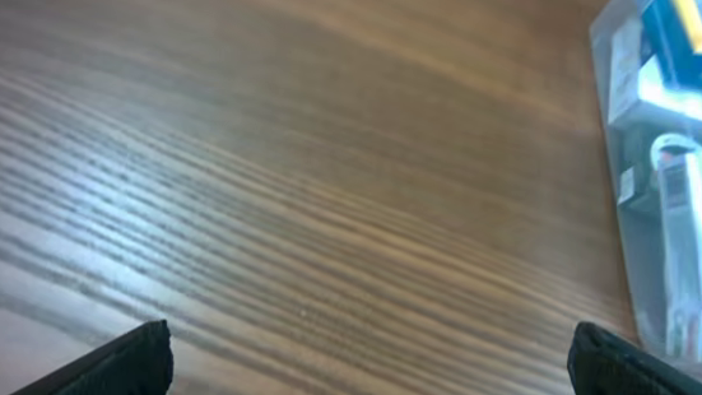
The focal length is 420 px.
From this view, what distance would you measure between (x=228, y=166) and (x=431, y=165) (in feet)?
0.404

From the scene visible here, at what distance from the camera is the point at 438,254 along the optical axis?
23.8 centimetres

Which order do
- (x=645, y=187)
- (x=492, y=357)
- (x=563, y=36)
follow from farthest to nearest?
(x=563, y=36) > (x=645, y=187) > (x=492, y=357)

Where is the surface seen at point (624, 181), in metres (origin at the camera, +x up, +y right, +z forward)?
(0.011, 0.193, 0.279)

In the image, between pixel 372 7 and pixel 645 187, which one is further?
pixel 372 7

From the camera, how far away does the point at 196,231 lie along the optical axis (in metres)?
0.218

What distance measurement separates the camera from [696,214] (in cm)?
22.6

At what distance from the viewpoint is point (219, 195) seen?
229mm

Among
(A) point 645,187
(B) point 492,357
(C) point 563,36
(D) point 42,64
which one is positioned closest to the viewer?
(B) point 492,357

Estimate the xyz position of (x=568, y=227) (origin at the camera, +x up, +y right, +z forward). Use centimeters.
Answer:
(-2.0, 14.3, 26.3)

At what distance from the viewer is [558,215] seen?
0.871 feet

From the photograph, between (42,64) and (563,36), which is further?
(563,36)

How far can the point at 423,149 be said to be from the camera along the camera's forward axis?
26.8 centimetres

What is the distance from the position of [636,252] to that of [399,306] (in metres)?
0.171

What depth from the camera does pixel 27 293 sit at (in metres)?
0.193

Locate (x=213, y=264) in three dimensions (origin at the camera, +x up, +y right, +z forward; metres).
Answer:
(-0.034, -0.069, 0.213)

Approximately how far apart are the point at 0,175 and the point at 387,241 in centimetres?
20.0

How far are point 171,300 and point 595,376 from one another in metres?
0.182

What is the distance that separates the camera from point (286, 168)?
0.243 metres

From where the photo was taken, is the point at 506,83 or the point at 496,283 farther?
the point at 506,83

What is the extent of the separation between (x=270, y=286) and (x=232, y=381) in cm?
4.7

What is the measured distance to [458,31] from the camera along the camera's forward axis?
32.3 centimetres
